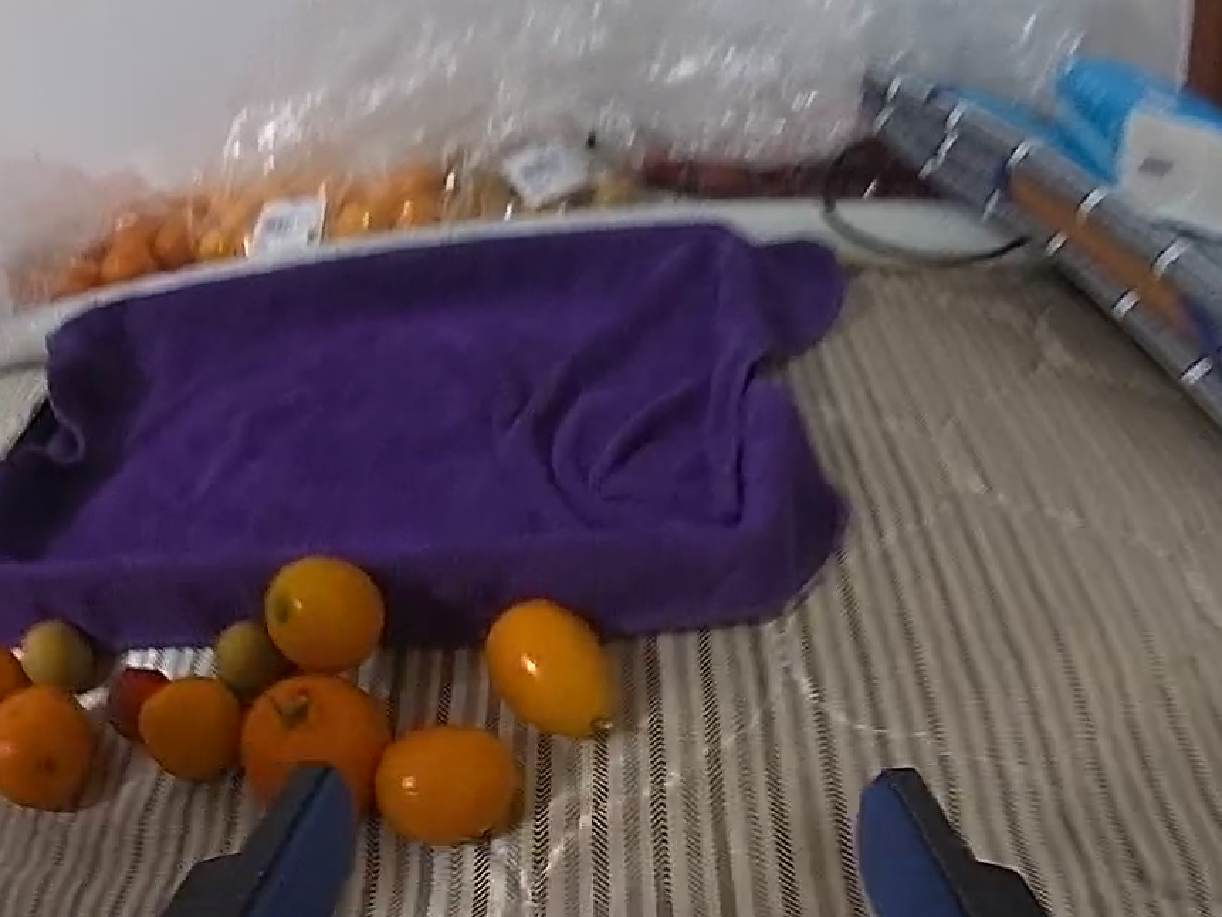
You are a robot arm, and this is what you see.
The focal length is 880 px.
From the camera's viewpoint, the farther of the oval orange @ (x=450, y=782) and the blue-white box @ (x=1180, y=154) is the blue-white box.
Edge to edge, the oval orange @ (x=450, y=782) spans 1.5 in.
